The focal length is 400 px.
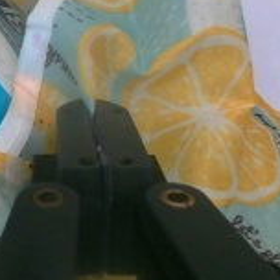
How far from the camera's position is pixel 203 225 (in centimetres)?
6.7

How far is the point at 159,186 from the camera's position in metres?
0.076

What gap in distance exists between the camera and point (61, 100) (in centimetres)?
9.3

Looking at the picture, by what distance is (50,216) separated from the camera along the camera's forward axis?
0.210ft

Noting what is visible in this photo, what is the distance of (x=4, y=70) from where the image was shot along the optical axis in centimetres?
8.9

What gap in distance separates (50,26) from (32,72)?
11 mm

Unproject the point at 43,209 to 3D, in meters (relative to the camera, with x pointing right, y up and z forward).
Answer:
(-0.016, -0.011, 0.066)

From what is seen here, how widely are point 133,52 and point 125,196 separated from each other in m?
0.041

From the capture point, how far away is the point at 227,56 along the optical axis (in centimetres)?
9.9

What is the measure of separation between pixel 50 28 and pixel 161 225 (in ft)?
0.160

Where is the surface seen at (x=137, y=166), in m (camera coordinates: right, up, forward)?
(-0.001, -0.005, 0.080)

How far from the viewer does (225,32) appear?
98mm

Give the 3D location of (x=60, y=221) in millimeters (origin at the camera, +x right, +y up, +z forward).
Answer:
(-13, -13, 63)

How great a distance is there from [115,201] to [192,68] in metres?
0.039

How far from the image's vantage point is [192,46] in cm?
9.9

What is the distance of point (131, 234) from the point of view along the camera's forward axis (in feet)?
0.272

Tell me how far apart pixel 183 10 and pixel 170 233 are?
57 millimetres
